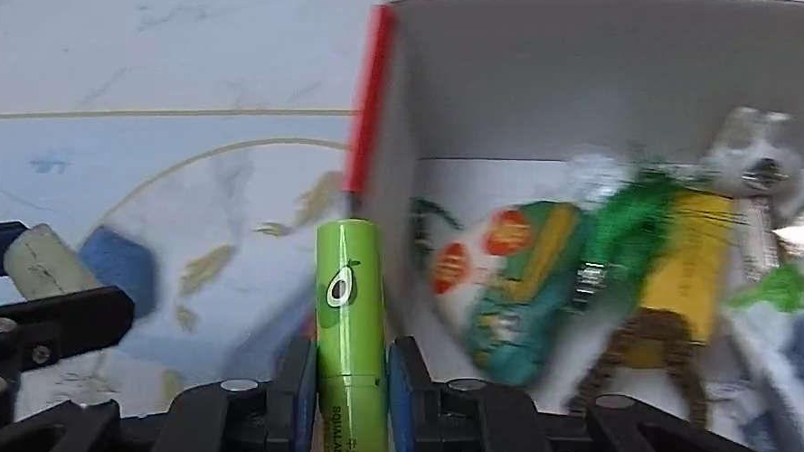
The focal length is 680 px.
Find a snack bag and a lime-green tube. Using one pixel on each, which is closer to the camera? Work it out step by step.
Snack bag: pixel (500, 276), depth: about 26.3 cm
Lime-green tube: pixel (349, 268), depth: about 15.1 cm
Comparison: 15.1 < 26.3
Answer: lime-green tube
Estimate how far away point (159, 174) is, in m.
0.388
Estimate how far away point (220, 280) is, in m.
0.340
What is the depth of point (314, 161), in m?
0.368
